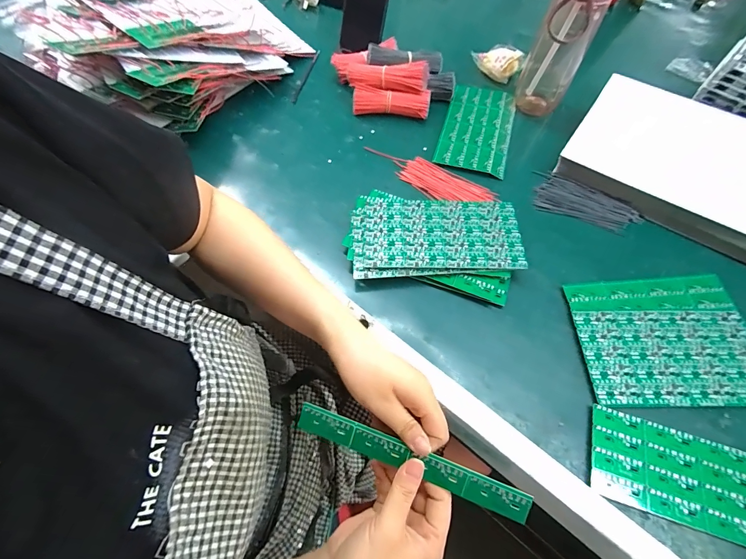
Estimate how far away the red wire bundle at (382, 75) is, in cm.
54.7
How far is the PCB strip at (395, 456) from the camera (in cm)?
28.6
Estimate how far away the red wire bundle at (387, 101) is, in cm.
56.1
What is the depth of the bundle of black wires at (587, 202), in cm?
48.3
